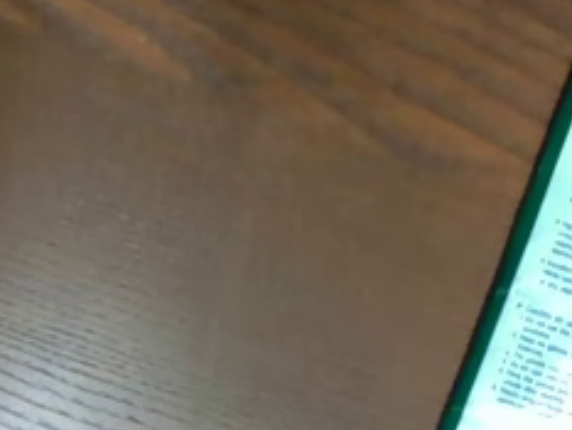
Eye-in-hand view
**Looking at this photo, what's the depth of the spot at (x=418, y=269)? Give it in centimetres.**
Roughly 30.5 centimetres.

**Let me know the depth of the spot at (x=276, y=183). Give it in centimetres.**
Roughly 29.7 centimetres.

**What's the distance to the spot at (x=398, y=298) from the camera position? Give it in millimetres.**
Roughly 305 millimetres.

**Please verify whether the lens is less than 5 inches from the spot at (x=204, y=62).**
No.

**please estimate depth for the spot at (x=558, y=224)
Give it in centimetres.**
Roughly 30.2 centimetres.

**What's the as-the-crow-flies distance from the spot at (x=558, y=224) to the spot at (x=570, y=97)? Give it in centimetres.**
Roughly 4.7 centimetres.

